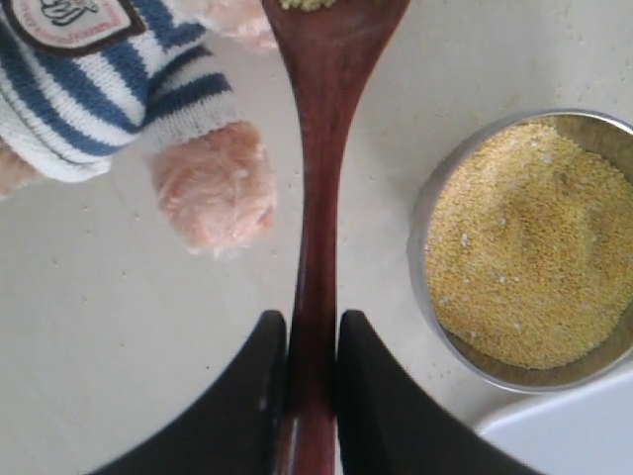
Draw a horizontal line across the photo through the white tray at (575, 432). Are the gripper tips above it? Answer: yes
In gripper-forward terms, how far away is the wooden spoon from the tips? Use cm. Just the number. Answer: 1.6
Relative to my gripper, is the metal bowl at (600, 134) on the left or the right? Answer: right
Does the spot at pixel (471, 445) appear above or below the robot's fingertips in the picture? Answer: below
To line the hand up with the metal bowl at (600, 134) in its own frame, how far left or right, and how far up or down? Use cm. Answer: right by 14.2 and up by 2.6
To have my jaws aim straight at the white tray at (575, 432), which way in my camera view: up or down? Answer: down
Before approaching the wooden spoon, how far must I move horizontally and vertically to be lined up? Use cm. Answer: right by 0.5 and up by 6.9
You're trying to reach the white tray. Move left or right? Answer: right
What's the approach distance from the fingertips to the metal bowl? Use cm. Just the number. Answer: 13.6
